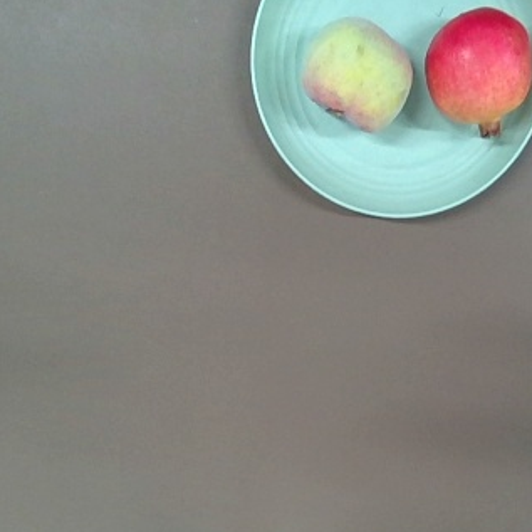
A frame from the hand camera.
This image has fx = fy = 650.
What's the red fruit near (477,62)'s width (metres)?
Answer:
0.077 metres
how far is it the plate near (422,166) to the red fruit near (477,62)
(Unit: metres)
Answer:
0.102 metres
